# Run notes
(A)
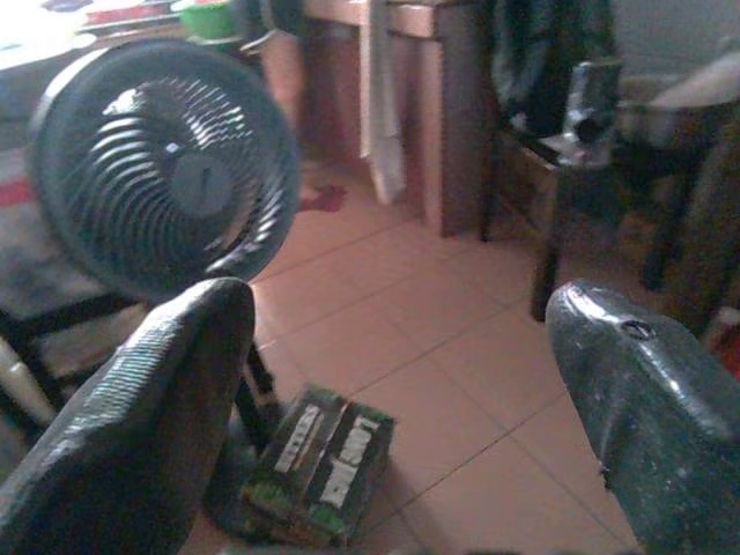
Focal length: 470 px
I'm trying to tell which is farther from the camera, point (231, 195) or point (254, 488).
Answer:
point (254, 488)
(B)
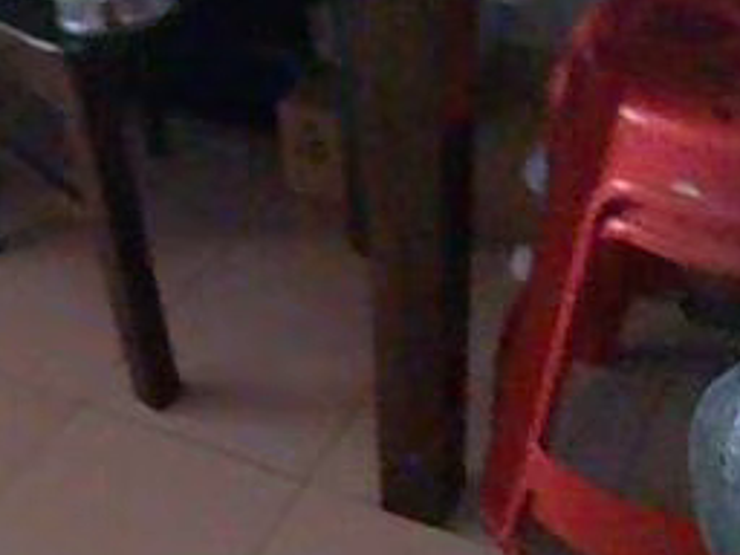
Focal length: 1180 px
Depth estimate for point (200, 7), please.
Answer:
102.3 cm
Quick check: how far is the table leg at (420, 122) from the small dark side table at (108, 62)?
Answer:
29.7 cm
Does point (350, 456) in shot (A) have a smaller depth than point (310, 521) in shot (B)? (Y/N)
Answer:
Y
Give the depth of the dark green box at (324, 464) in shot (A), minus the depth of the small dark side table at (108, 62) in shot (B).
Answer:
-20.1 cm
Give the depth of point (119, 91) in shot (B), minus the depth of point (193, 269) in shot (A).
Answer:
51.6 cm
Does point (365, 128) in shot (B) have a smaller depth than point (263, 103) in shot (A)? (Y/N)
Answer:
N
